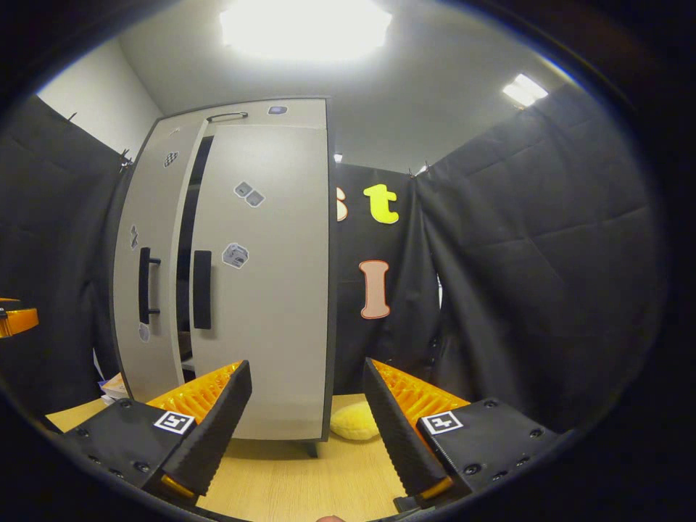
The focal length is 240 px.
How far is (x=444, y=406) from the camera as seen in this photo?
8.4 centimetres

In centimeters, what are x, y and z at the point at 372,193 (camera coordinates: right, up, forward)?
(15.0, 43.5, 128.4)

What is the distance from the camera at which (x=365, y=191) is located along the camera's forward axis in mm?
1280

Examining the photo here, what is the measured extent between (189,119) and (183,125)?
0.089 ft

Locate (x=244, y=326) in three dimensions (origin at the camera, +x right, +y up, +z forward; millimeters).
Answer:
(-177, -131, 360)

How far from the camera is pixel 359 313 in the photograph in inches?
43.26

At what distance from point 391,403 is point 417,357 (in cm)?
114.0

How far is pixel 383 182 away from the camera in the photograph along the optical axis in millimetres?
1326

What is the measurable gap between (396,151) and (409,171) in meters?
0.179

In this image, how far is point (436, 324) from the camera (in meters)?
1.079

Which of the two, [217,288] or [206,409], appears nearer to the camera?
[206,409]

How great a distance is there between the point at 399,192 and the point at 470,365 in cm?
111.0

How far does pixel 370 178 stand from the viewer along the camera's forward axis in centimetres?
131.9

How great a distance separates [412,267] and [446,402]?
1.139 m

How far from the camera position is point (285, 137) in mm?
436

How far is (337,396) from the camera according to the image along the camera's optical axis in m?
0.905

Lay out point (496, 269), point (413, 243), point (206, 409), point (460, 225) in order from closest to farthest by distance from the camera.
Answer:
1. point (206, 409)
2. point (496, 269)
3. point (460, 225)
4. point (413, 243)

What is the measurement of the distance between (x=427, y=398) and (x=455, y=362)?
1030 millimetres

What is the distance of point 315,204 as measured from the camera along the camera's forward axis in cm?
42.9

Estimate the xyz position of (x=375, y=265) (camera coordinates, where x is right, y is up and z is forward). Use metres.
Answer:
(0.139, -0.027, 1.167)

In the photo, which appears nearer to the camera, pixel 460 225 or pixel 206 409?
pixel 206 409

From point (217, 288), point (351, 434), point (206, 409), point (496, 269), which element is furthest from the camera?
point (496, 269)

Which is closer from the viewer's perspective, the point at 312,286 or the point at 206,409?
the point at 206,409
